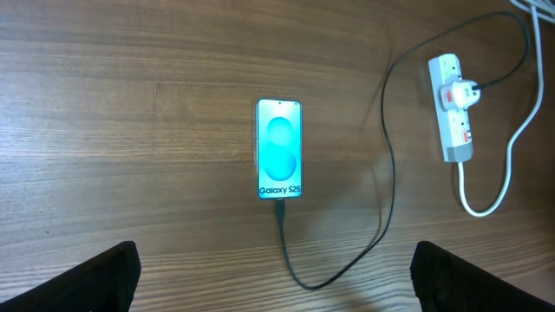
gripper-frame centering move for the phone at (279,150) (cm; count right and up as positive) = [0.2, -10.4]
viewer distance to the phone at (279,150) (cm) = 41.9
